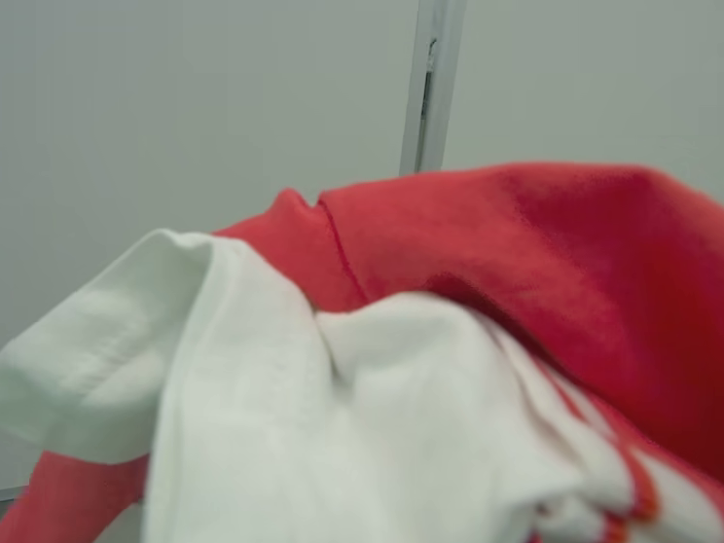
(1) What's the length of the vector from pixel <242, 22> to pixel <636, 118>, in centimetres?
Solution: 79.2 cm
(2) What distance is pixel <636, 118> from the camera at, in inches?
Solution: 39.1 in
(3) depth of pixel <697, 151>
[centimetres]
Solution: 110.5 cm
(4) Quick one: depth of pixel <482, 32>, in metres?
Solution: 0.788 m
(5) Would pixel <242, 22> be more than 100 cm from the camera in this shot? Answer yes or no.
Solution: No
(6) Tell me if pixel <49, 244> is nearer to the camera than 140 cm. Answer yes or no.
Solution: Yes
